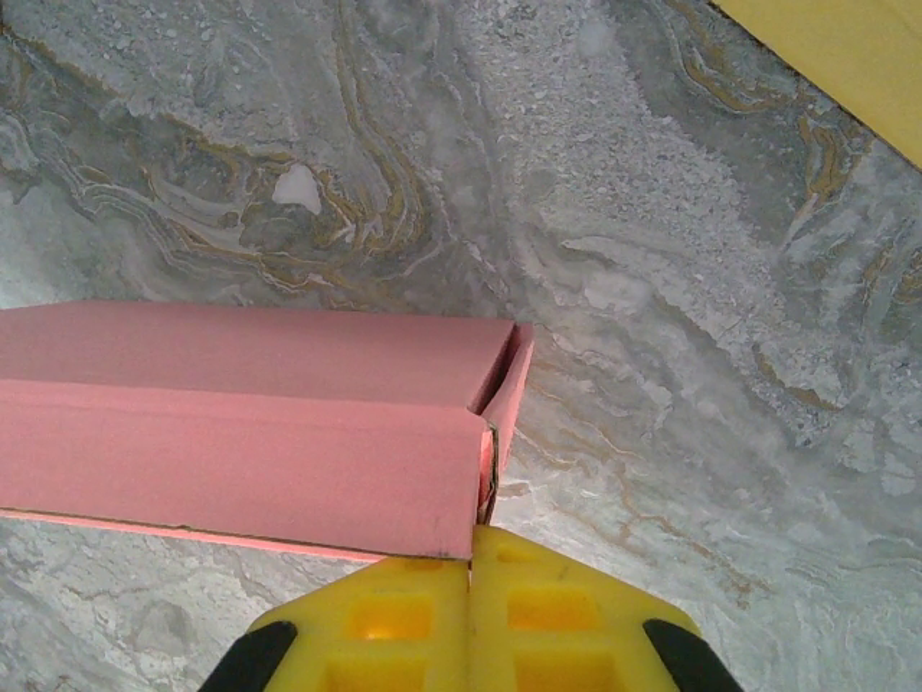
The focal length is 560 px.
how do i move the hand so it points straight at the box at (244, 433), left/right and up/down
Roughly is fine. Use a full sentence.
The sideways and vertical offset from the gripper's axis to the box at (244, 433) is 41 mm left and 14 mm up.

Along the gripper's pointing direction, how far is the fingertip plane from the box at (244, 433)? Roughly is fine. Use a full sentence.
Projected onto the approach axis, the distance from the fingertips to the box at (244, 433) comes to 17 mm.

